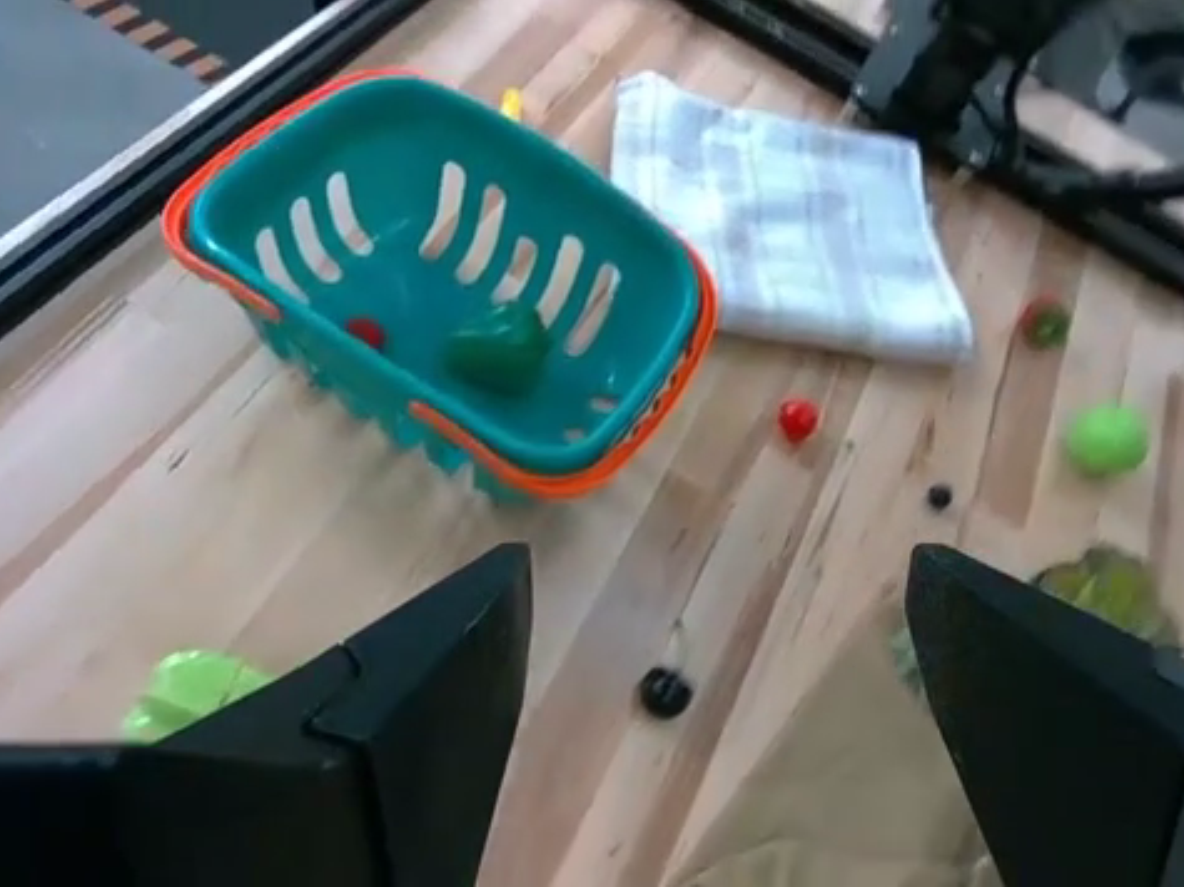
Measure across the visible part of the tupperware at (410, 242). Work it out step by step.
True size ≈ 24.7 cm
Endpoints: (257, 125), (653, 428)
Apparent size = √((653 − 257)² + (428 − 125)²) = 499 px
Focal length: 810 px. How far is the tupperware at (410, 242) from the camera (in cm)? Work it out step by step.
Depth = focal length × true size / apparent size = 810 × 24.7 / 499 = 40.1 cm
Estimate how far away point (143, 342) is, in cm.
41.4
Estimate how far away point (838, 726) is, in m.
0.425
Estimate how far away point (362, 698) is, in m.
0.064
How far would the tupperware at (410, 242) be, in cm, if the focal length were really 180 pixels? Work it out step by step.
Depth = focal length × true size / apparent size = 180 × 24.7 / 499 = 8.9 cm
